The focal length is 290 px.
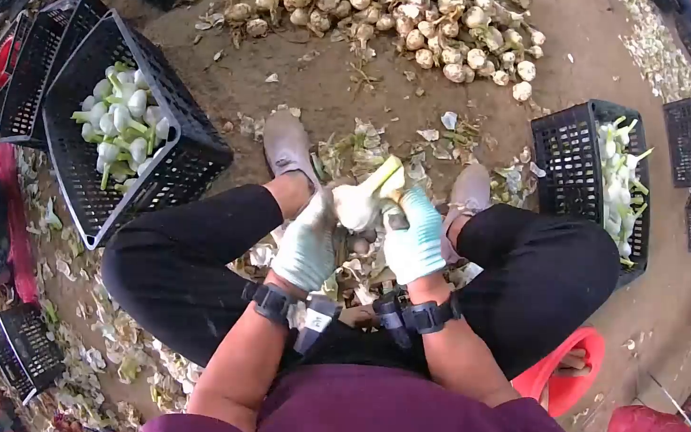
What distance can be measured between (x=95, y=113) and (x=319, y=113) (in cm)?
56.4

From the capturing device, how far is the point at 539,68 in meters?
0.677

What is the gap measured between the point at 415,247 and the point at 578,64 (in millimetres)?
1032

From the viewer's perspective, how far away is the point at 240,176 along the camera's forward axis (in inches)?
23.79

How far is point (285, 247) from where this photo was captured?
31.2 cm

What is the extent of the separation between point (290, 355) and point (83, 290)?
0.790 meters

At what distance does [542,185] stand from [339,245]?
24.86 inches

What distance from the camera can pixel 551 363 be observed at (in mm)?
474

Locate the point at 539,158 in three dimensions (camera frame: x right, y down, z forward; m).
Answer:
(0.524, -0.149, 0.649)

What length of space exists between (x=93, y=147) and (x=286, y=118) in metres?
0.486

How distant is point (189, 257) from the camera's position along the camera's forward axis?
33.7 centimetres

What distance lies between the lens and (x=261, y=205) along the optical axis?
1.508 ft

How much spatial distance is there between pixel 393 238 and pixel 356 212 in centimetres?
5.0

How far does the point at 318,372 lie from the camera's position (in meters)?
0.297

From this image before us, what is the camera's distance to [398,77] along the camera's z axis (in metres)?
0.621

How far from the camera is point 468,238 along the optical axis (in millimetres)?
491

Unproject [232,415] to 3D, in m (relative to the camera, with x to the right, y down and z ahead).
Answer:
(-0.117, 0.209, 0.235)

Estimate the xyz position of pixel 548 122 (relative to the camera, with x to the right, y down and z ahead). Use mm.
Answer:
(520, -231, 586)
